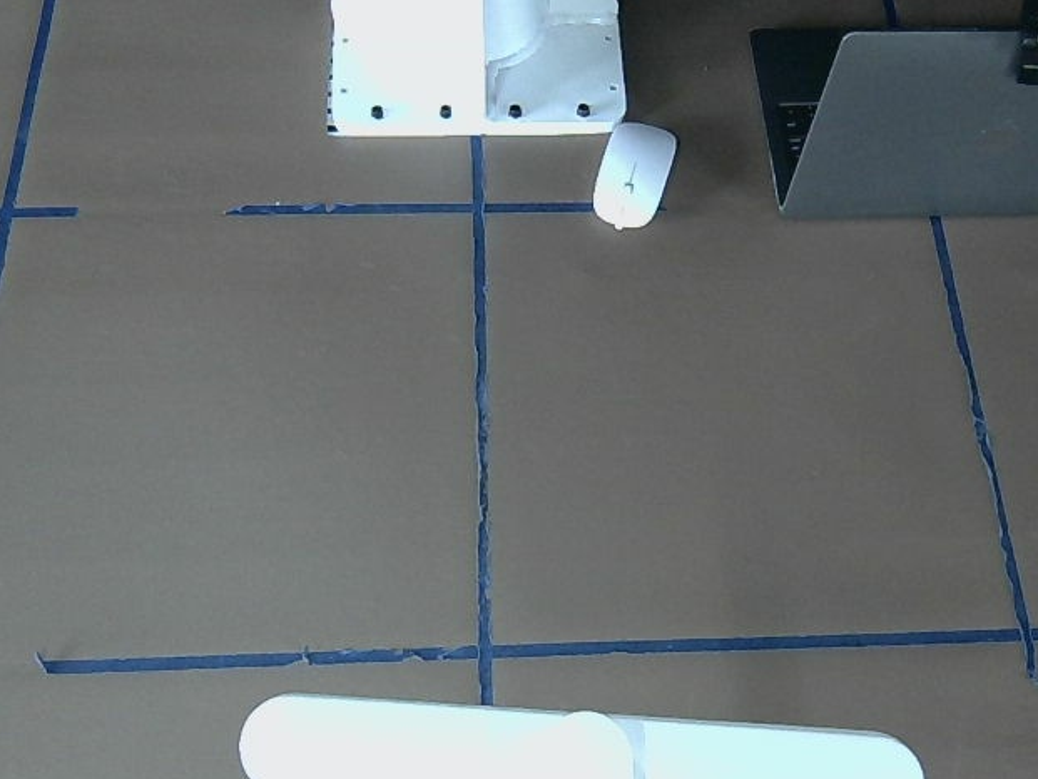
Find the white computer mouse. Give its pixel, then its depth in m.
(634, 169), 0.992 m
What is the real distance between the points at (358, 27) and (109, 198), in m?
0.277
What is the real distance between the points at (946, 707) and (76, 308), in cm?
74.6
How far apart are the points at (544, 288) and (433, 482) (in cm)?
20.1
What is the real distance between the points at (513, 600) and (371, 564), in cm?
11.0
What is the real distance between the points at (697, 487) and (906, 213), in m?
0.327
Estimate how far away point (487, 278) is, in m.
0.965
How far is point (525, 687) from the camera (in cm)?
82.2
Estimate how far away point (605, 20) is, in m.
1.069
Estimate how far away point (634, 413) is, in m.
0.920
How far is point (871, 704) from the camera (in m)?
0.836
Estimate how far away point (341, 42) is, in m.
1.056
